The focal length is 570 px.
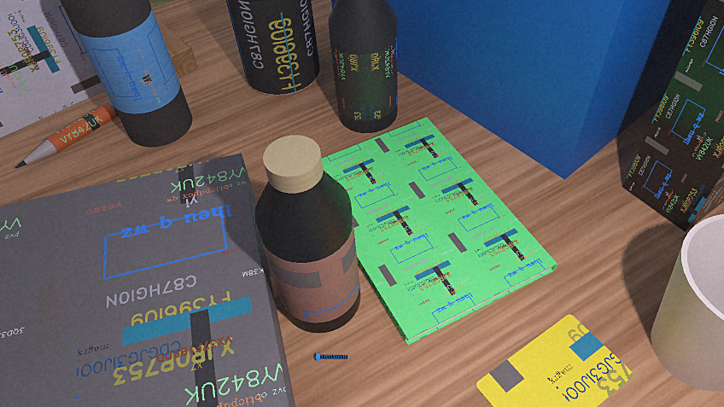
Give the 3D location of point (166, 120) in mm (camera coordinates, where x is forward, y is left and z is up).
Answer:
(500, 172, 73)

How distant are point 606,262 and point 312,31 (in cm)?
32.0

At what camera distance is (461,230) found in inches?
16.80

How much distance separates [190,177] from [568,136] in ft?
0.94

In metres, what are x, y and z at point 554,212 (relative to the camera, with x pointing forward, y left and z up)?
(0.445, -0.151, -0.007)

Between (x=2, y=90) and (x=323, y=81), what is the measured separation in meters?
0.29

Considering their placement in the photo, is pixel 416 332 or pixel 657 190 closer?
pixel 416 332

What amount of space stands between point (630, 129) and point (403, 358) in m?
0.29

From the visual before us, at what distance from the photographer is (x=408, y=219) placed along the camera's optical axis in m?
0.44

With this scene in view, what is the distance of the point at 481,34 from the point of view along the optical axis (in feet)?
1.48

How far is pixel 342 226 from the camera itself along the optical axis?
12.57 inches

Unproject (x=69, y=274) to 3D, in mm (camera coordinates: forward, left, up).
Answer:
(368, 189, -46)

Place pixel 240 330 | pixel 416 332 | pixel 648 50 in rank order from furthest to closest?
pixel 648 50
pixel 416 332
pixel 240 330

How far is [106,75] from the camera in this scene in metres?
0.46

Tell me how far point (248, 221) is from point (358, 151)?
0.441 feet

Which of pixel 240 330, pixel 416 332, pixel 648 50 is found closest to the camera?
pixel 240 330

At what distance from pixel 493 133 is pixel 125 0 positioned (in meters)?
0.31

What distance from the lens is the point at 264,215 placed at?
316 millimetres

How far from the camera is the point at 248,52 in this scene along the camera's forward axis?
518 mm

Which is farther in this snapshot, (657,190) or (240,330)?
(657,190)

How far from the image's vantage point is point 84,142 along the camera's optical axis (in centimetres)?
52.5

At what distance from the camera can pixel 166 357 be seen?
1.076ft
